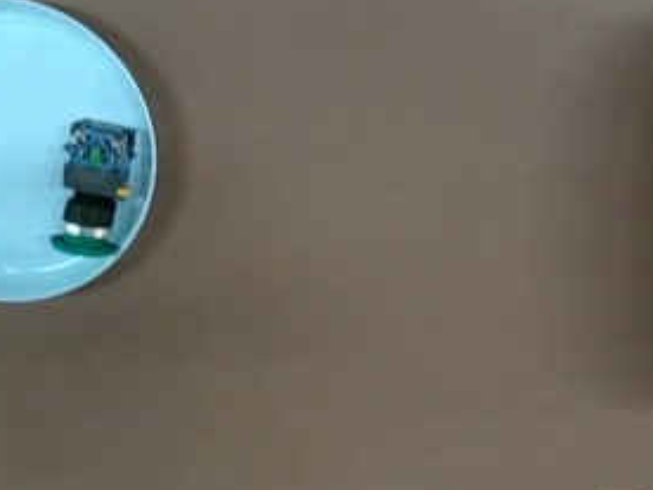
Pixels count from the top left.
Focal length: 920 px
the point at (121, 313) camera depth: 0.598 meters
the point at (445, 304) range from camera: 0.582 meters
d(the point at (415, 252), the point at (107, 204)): 0.189 meters
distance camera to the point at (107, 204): 0.557 meters
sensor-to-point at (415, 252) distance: 0.575 meters
